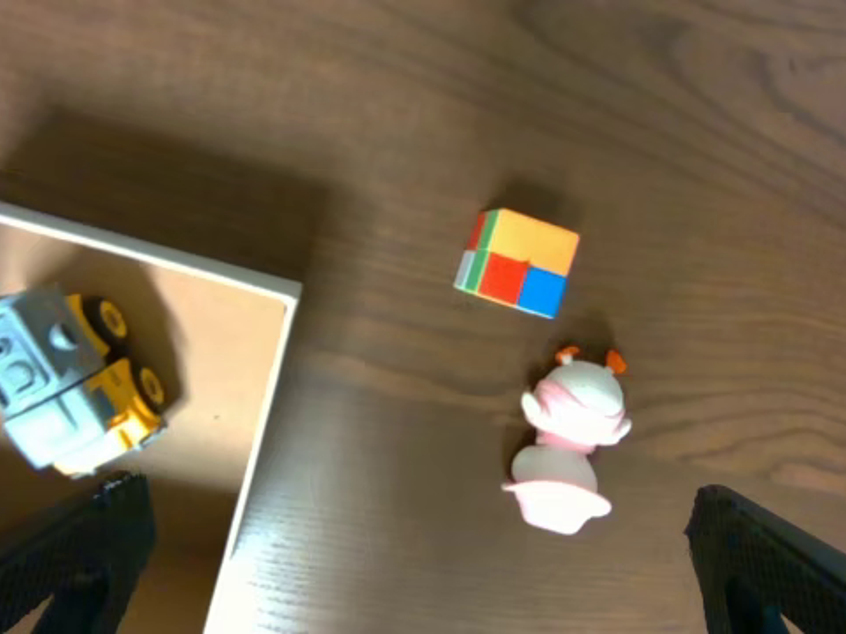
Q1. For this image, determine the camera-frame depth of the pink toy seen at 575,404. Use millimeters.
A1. Relative to the camera, the pink toy seen at 575,404 sits at a depth of 346mm.

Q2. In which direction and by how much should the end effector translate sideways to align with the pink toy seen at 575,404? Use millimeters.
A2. The left-right offset of the pink toy seen at 575,404 with respect to the end effector is 95mm to the right.

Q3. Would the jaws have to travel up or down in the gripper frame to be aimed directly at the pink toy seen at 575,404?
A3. For pointing at the pink toy seen at 575,404, the required vertical shift in the gripper's frame is down.

